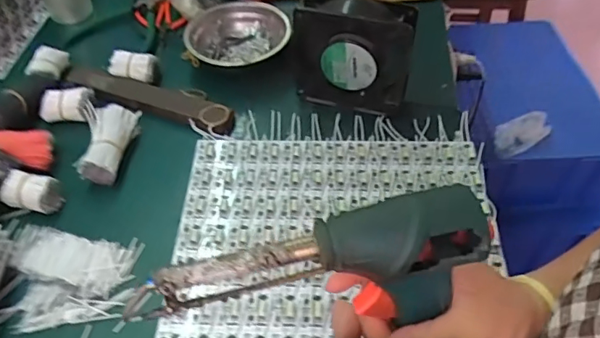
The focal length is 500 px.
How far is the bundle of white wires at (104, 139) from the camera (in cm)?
51.4
